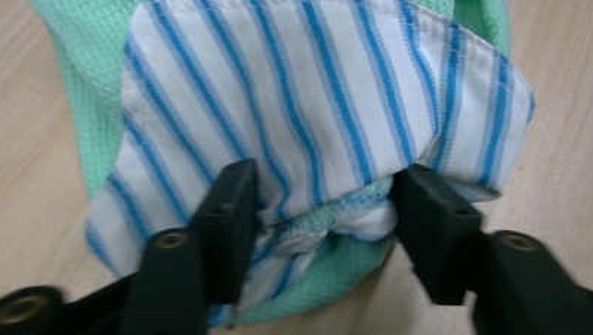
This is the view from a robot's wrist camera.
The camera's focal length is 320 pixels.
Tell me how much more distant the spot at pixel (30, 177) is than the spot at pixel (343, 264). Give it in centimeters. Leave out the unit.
2.6
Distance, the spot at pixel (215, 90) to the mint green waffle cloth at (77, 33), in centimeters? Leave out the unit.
5.0
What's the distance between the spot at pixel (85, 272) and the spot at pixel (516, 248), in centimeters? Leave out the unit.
12.5
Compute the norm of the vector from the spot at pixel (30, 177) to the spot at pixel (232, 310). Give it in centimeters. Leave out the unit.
9.4
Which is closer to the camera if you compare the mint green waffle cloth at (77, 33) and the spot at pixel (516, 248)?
spot at pixel (516, 248)
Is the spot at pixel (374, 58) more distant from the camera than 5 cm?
yes
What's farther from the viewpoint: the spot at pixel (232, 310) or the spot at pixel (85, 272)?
spot at pixel (85, 272)
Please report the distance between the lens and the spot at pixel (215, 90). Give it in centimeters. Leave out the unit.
9.0
